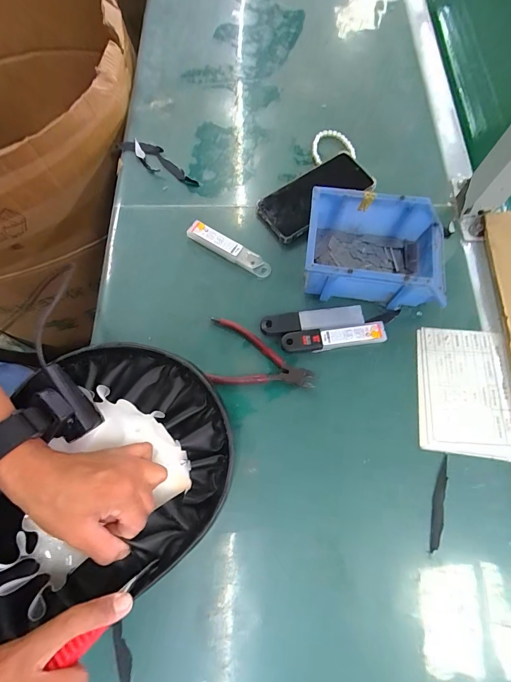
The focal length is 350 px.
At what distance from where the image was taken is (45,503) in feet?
0.855

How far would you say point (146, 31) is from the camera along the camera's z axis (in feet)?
2.148

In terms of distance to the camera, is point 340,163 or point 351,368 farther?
point 340,163

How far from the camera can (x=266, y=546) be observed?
0.370 metres

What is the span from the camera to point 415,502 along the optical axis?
37.9cm

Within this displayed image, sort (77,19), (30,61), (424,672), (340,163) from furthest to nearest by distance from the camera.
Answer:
(30,61) → (77,19) → (340,163) → (424,672)

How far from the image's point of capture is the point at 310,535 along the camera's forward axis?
373mm

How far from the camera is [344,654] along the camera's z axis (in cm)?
33.7

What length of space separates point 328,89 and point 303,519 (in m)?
0.618

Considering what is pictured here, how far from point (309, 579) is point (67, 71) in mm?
1228

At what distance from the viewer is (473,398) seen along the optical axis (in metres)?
0.422

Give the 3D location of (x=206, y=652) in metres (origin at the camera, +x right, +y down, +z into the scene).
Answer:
(-0.048, 0.302, 0.339)

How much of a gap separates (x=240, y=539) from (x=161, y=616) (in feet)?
0.333

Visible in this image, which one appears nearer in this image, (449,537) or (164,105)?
(449,537)

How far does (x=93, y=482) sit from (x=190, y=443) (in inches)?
3.42

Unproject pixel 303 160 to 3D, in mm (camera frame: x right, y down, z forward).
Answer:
(73, -277, 537)

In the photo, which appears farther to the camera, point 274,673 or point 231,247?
point 231,247

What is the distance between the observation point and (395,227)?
46.4cm

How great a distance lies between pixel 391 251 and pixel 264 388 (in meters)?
0.253

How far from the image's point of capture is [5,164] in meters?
0.494

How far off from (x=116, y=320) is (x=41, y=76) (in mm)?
920

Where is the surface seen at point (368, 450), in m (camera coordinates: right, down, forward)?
(0.131, 0.127, 0.404)

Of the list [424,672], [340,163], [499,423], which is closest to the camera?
[424,672]
